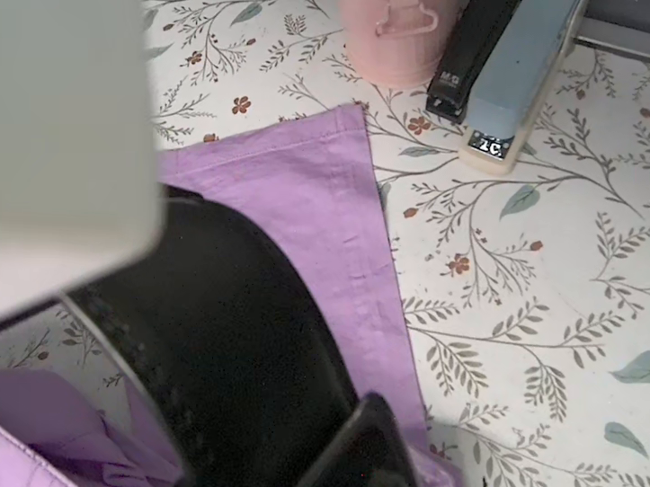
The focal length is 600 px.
Q: Estimate the camera's range to the surface at <350, 257>. Answer in centimetres.
A: 42.5 centimetres
Q: Depth to the surface at <391, 83>, please. Answer in centimetres.
A: 46.0 centimetres
Q: depth of the surface at <580, 456>
Answer in centimetres.
A: 36.5 centimetres
Q: I'd like the distance from the camera to the surface at <486, 71>. Answer in centimetres.
A: 39.2 centimetres
Q: Is the surface at <485, 267> nearer than 60 centimetres to the camera or not? (yes/no)
A: yes
